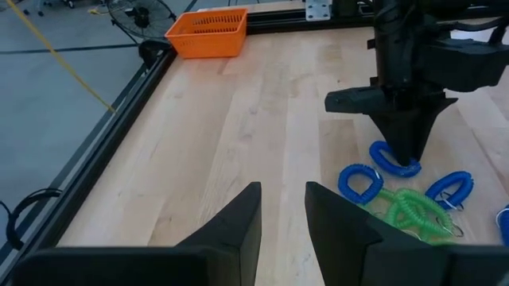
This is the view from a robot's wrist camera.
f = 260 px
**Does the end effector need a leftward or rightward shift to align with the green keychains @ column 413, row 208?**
That's right.

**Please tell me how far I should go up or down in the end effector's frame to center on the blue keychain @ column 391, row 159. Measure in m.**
It's 0.065 meters down.

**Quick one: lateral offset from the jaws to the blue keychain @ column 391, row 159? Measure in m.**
Should be 0.151 meters right.

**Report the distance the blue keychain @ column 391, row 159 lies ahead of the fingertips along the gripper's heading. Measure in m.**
0.187 meters forward.

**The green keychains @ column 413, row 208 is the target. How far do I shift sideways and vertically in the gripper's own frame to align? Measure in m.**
You'd move 0.142 meters right and 0.087 meters down.

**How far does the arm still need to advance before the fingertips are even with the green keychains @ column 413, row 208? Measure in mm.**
116 millimeters more.

